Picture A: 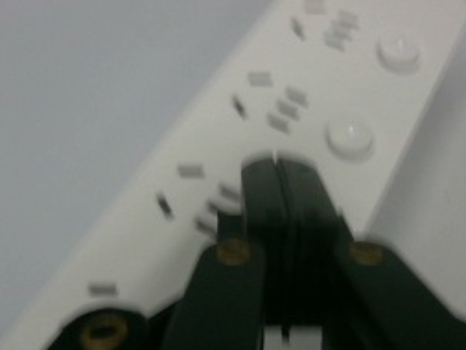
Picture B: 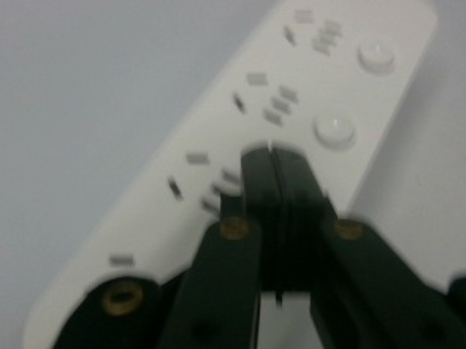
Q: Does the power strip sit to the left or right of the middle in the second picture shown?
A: right
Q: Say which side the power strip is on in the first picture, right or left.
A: right
